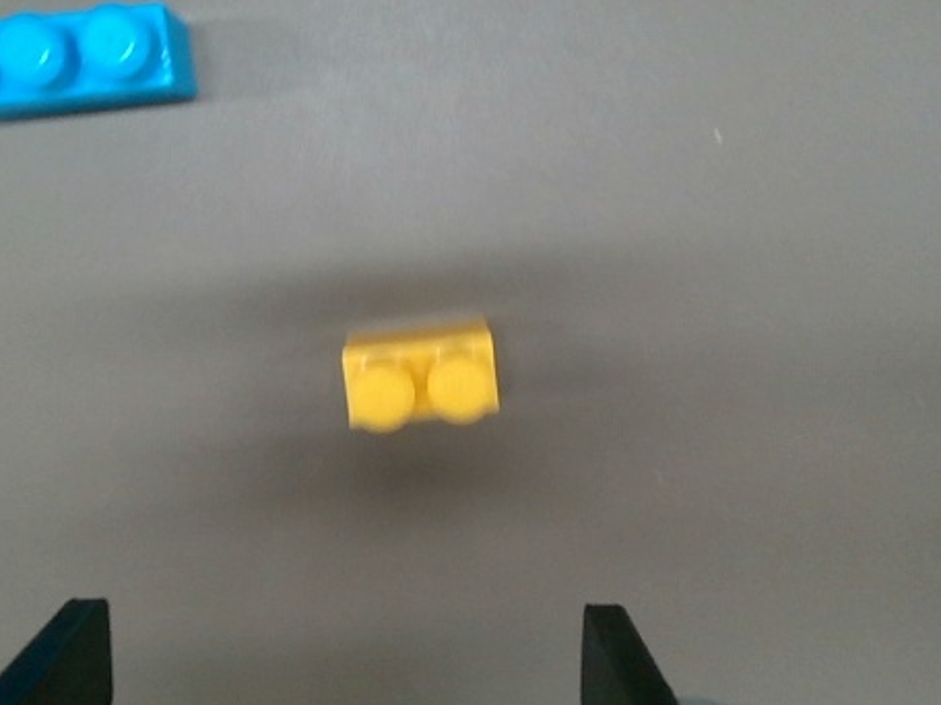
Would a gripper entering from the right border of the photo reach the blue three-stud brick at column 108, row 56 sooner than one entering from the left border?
no
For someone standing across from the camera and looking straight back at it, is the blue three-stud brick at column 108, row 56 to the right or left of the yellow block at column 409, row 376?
right
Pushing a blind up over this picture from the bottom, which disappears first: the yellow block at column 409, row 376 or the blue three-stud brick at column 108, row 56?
the yellow block
